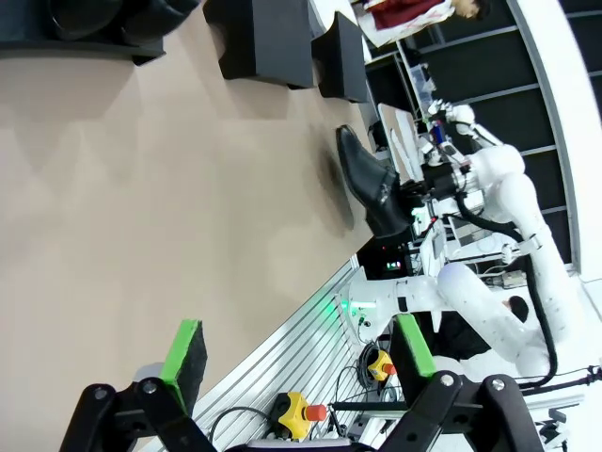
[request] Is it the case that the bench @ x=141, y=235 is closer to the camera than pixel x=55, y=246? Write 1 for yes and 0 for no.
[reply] 0
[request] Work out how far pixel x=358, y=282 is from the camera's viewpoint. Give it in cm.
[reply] ~110.1cm
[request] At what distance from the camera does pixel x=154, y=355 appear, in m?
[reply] ~0.324m
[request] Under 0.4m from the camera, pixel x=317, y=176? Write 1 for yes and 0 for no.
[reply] 0
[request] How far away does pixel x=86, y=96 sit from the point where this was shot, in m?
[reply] ~0.297m
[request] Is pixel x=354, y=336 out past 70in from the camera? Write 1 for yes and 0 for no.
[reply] 0
